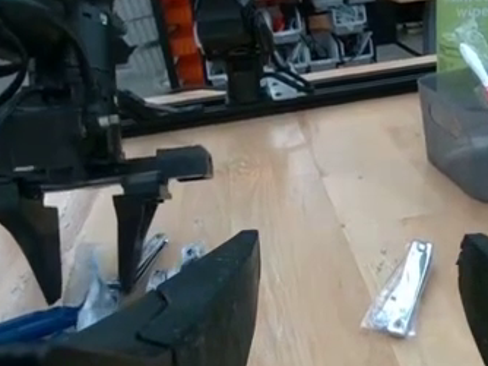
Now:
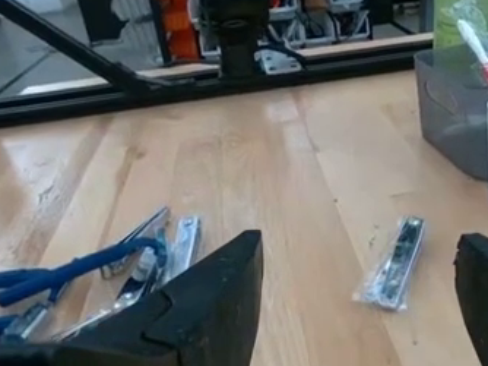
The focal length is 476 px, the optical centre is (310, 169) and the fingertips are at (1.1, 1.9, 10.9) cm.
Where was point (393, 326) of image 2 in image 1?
[402, 353]
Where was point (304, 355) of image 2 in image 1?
out of view
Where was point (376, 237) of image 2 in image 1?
[383, 263]
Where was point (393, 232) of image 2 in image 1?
[401, 257]
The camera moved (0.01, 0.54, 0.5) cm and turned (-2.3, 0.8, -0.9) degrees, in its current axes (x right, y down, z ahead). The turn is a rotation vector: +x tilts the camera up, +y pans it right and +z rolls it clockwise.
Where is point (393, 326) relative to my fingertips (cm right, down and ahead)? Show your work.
Match in image 1: (402, 353)
Lens distortion: small
Corrected for the turn = (402, 353) rotated by (2.3, -0.8, 0.9) degrees = (391, 332)
Parallax in y = 332 - 326 = 6 px, too small to triangulate
Depth ~ 27.6 cm
Right of the camera = (x - centre x) * depth / focal length = (393 - 310) * 27.6 / 476 = 4.8 cm
Down from the camera = (y - centre y) * depth / focal length = (326 - 169) * 27.6 / 476 = 9.1 cm
Offset = (right, down, depth) - fingertips = (4.8, 9.1, 27.6) - (1.1, 1.9, 10.9) = (3.7, 7.2, 16.7) cm
Is that point where the fingertips would close? no
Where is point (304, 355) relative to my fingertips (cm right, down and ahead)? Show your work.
Match in image 1: out of view, so can't triangulate
Depth ~ 26.4 cm
Right of the camera = (x - centre x) * depth / focal length = (304 - 310) * 26.4 / 476 = -0.3 cm
Down from the camera = (y - centre y) * depth / focal length = (355 - 169) * 26.4 / 476 = 10.3 cm
Offset = (right, down, depth) - fingertips = (-0.3, 10.3, 26.4) - (1.1, 1.9, 10.9) = (-1.4, 8.4, 15.5) cm
Is that point where the fingertips would close? no
